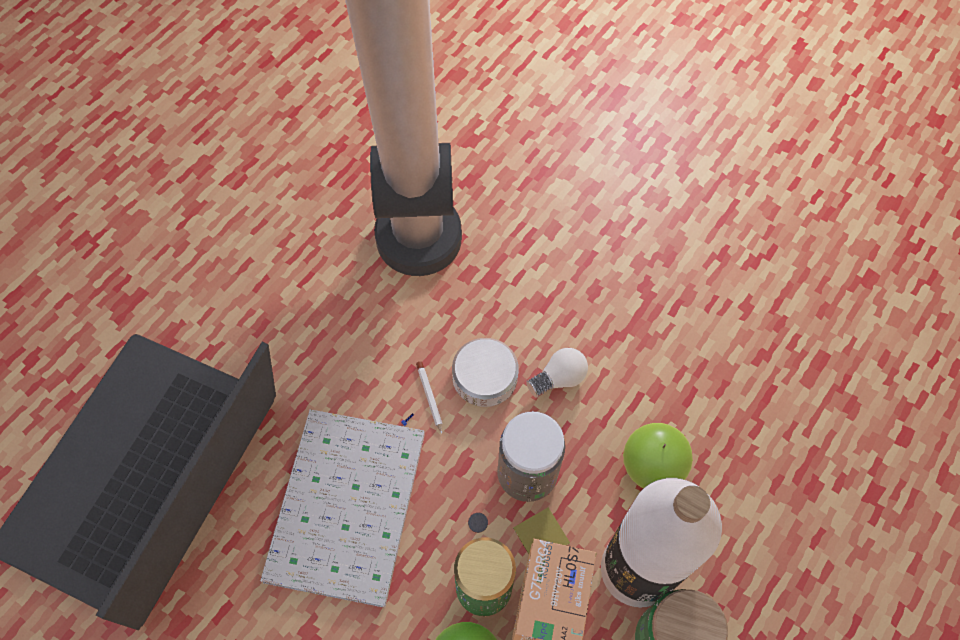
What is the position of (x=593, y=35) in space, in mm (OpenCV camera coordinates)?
(179, -448, 1461)

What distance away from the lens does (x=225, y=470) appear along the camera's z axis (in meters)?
1.103

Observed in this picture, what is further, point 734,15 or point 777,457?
point 734,15

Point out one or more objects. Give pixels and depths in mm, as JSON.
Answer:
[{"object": "pencil", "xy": [429, 395], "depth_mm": 1188}, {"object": "bulb", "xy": [560, 372], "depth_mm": 1166}]

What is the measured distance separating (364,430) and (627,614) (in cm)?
38.5

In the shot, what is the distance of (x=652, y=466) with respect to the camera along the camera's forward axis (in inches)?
42.75

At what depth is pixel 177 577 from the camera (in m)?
1.096

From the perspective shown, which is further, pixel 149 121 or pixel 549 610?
pixel 149 121

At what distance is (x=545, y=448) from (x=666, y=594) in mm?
202

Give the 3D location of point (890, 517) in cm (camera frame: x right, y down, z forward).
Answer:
(50.1, 24.1, 113.2)

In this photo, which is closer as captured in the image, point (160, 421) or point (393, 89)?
point (393, 89)

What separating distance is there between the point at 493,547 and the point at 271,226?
0.578 metres

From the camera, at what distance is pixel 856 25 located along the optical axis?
1.473m

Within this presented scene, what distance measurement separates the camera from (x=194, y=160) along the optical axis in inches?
53.31

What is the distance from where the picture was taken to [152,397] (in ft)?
3.875

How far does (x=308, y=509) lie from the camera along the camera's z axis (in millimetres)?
1117

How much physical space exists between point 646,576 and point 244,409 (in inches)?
18.69

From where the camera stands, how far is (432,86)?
2.980ft
